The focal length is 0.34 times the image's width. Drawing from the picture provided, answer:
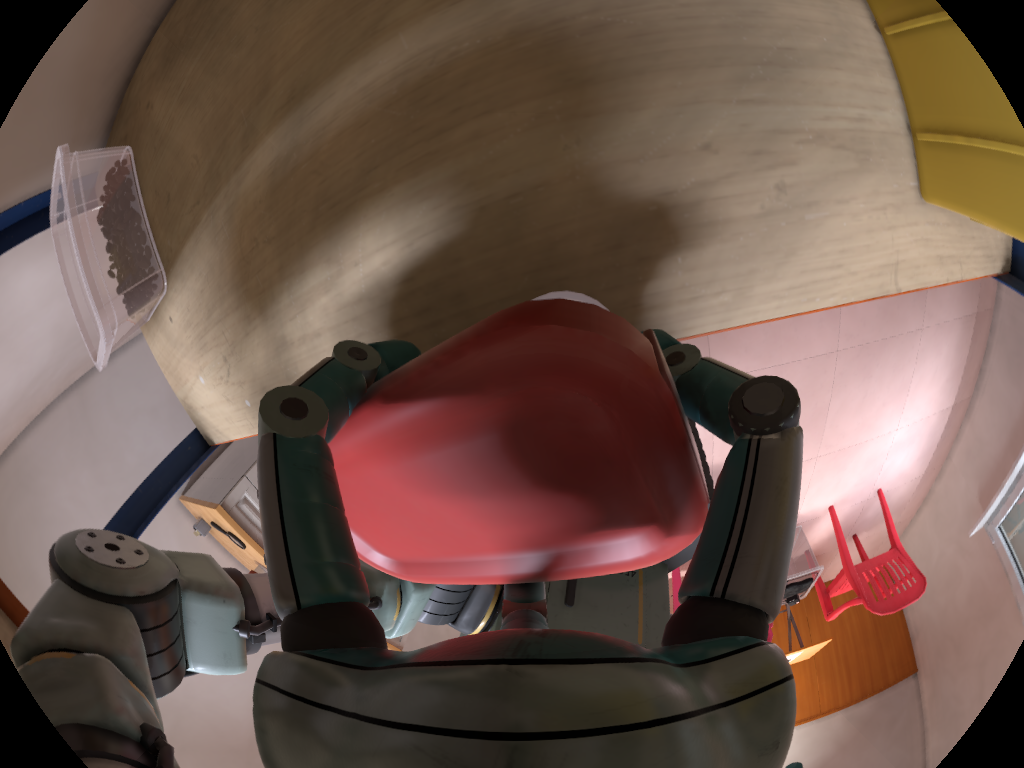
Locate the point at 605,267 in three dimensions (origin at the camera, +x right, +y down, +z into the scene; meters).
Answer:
(0.042, -0.052, 0.143)

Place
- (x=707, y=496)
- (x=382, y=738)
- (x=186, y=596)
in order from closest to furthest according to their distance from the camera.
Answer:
(x=382, y=738), (x=707, y=496), (x=186, y=596)

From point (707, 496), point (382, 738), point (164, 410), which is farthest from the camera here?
point (164, 410)

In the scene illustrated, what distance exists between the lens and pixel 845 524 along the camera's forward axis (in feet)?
4.60

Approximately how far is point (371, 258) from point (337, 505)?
0.14 metres

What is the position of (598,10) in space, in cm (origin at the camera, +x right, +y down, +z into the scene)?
(3.6, -15.4, 7.8)

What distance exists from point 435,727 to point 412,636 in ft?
9.25

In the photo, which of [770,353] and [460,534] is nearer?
[460,534]

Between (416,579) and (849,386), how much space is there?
5.685 ft

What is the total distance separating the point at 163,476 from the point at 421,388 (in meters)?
0.49

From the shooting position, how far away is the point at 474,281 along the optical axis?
160 millimetres

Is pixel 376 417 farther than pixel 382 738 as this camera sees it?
Yes

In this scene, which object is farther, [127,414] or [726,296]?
[127,414]

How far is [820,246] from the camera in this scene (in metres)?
0.11

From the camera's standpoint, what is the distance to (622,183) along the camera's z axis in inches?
4.79

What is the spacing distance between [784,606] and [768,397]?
3.52 m

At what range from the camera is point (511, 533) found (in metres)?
0.11

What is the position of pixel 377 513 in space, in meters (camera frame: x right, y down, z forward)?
(-0.054, 0.052, 0.126)

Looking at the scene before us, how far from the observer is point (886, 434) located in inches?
40.42

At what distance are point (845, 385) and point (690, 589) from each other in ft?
5.57

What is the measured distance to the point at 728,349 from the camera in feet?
3.51

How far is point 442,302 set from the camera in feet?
0.56

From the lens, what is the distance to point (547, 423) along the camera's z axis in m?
0.08
